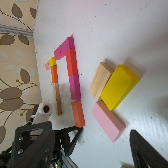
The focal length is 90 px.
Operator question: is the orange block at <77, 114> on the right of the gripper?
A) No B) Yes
A

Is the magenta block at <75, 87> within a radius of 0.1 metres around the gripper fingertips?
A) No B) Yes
A

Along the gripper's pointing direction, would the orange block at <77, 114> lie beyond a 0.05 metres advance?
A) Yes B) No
A

